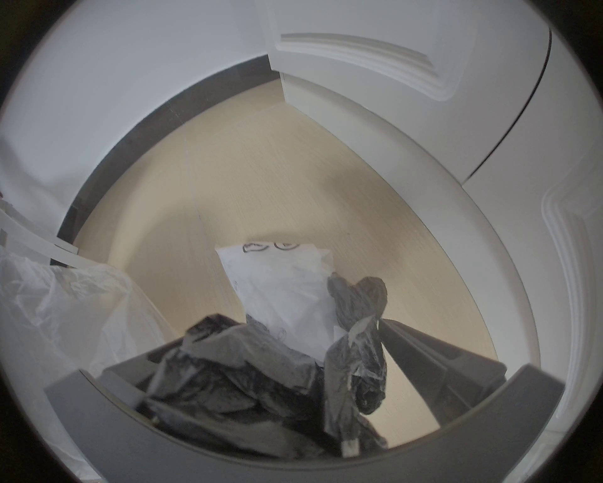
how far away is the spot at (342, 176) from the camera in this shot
about 218 mm
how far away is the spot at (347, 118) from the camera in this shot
about 190 mm
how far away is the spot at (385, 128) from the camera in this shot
about 144 mm
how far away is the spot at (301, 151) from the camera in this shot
about 245 mm
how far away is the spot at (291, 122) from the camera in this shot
about 281 mm
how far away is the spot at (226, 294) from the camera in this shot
about 176 mm
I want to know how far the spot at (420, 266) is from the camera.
about 165 mm
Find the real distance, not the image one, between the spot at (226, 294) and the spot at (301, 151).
about 239 mm
